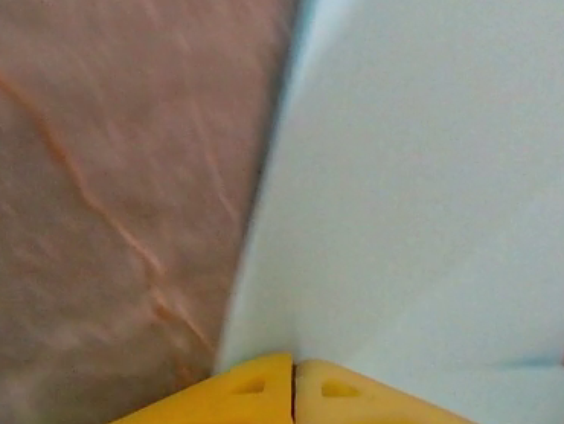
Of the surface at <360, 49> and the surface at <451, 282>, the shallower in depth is the surface at <360, 49>.
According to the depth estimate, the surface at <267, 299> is 86 mm from the camera.
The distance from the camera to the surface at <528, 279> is 129 mm.
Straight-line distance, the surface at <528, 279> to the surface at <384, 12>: 75 mm.
